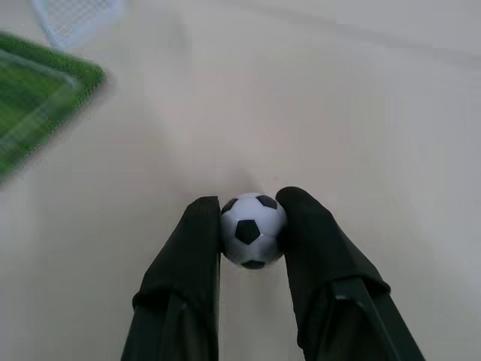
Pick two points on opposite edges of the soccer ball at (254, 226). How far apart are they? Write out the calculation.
Physical span ≈ 2.2 cm
Edges: (254, 193), (254, 268)
Apparent span = 268 - 193 = 75 px
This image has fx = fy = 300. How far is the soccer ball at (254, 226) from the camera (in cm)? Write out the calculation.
Distance = focal length × physical span / apparent span = 300 × 2.2 / 75 = 8.8 cm
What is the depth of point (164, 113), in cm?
16.1
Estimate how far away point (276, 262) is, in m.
0.091
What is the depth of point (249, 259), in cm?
8.1
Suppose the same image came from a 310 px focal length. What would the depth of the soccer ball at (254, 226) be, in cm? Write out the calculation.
Distance = focal length × physical span / apparent span = 310 × 2.2 / 75 = 9.1 cm
